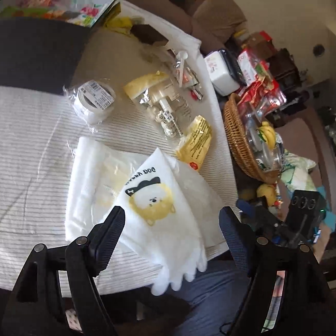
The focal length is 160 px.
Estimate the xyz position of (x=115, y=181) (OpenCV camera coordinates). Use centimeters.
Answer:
(-6.9, 1.8, 20.1)

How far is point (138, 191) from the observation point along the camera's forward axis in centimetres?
16.7

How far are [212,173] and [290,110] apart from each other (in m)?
2.844

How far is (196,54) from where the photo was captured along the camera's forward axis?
519 millimetres

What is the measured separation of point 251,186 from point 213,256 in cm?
31.0

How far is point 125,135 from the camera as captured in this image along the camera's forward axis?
231mm

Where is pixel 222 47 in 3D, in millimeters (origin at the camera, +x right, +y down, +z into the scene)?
(513, -1140, 1129)

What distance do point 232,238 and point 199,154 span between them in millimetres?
222

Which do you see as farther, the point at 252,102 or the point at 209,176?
the point at 252,102

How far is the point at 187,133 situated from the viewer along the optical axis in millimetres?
290

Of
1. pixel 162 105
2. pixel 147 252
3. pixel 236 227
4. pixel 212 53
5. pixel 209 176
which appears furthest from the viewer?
pixel 212 53

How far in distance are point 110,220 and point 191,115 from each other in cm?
26.2

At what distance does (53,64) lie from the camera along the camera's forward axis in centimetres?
11.9

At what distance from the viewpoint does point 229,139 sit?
0.437m

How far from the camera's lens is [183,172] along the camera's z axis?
7.81 inches

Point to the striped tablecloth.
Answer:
(18, 155)

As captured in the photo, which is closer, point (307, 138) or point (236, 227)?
point (236, 227)

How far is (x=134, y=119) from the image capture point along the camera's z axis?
0.250m
